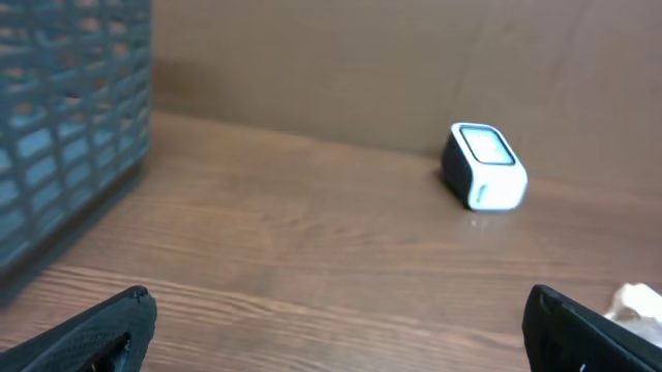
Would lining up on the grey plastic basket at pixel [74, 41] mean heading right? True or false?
False.
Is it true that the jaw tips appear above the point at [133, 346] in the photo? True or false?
True.
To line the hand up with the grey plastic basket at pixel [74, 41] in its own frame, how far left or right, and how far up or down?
Shift 195 mm left and 60 mm up.
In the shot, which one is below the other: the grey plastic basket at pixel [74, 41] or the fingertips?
In the shot, the fingertips are below the grey plastic basket at pixel [74, 41].
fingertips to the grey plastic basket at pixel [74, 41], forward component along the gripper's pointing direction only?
Estimated 202 mm.
